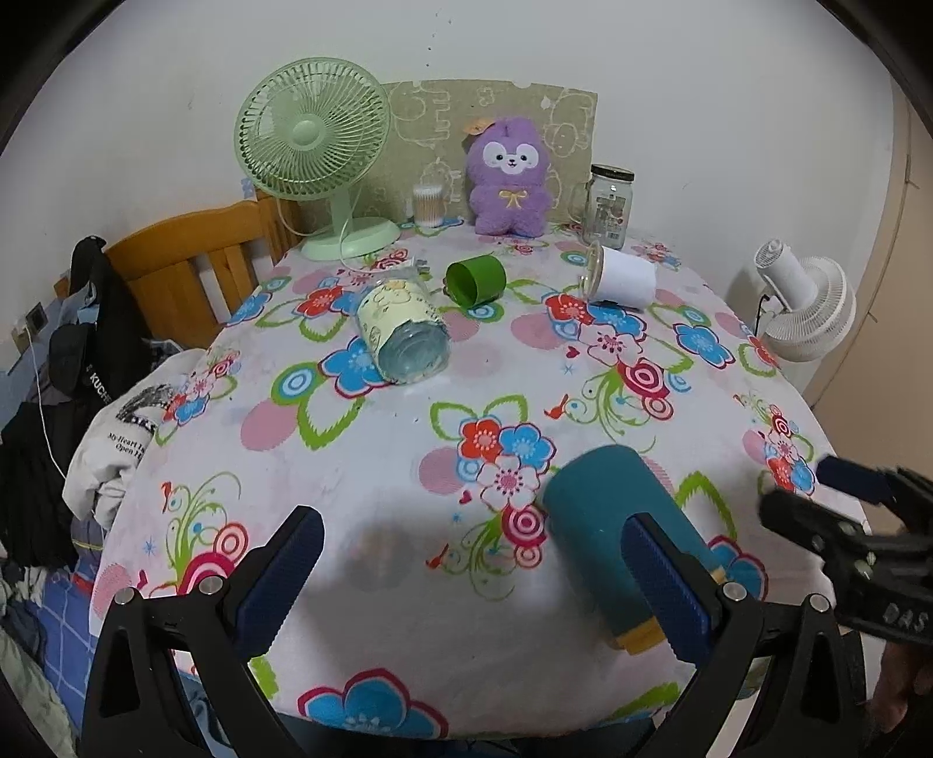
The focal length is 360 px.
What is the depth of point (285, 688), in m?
0.13
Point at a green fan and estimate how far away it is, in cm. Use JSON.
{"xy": [315, 152], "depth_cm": 34.1}
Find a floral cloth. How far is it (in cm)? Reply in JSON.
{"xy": [409, 455], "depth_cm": 24.7}
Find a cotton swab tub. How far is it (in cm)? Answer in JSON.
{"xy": [429, 206], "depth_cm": 56.0}
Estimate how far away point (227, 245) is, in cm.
56.2
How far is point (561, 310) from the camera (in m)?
0.38
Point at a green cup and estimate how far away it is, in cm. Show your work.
Location: (476, 281)
Edges: (467, 258), (483, 305)
Size in pixels = √((483 - 467)² + (305 - 258)²) = 50 px
True size ≈ 5.3 cm
Depth = focal length × true size / size in pixels = 360 × 5.3 / 50 = 38.2 cm
